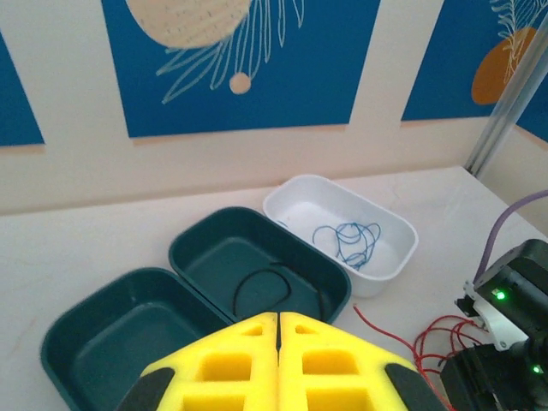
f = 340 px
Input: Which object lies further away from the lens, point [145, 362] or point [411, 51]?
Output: Point [411, 51].
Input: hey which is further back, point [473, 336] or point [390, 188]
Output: Point [390, 188].
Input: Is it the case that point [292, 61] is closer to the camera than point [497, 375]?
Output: No.
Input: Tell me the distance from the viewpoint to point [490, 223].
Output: 68 cm.
